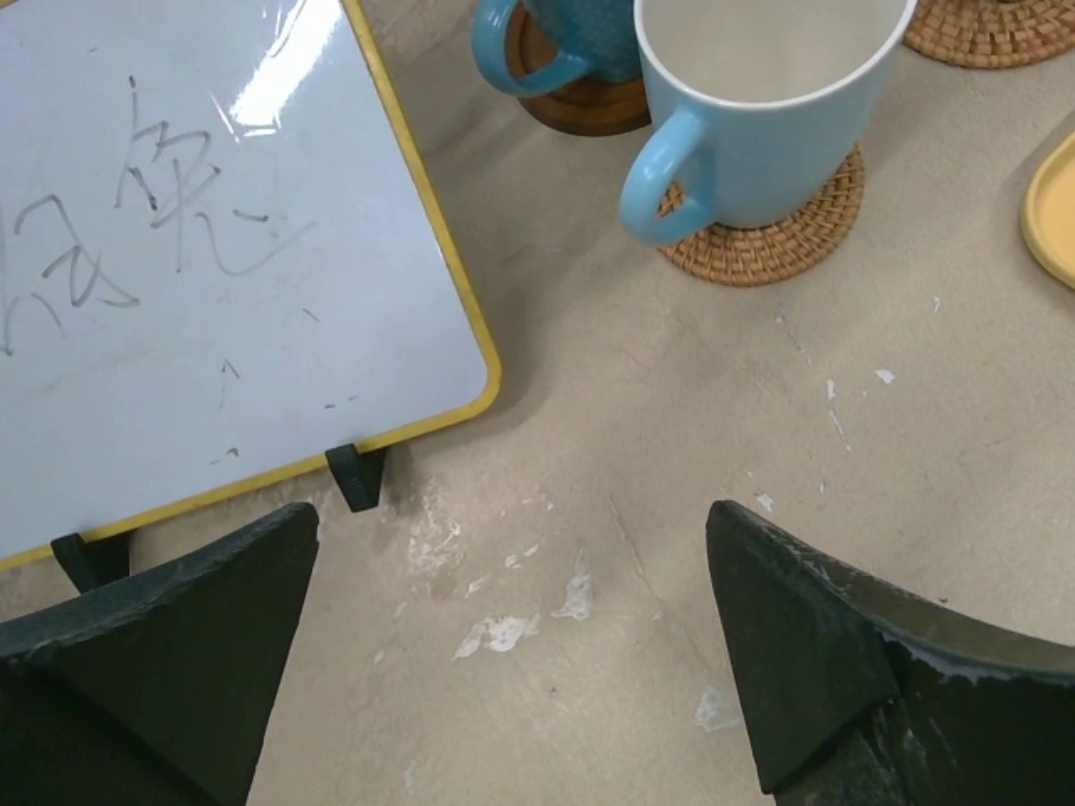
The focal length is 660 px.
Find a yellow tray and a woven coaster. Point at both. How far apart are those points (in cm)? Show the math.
Yellow tray: pixel (1047, 217), depth ≈ 26.3 cm
Woven coaster: pixel (726, 256), depth ≈ 29.2 cm
Gap across the image ≈ 12.3 cm
Depth gap = 29.2 − 26.3 = 2.9 cm
Total distance = √(gap across the image² + depth gap²) = √(12.3² + 2.9²) = 12.6 cm
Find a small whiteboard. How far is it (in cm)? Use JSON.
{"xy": [237, 298], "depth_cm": 27.2}
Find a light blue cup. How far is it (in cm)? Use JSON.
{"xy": [763, 88], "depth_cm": 27.7}
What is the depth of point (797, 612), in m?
0.098
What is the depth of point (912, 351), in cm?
26.9
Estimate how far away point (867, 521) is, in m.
0.260
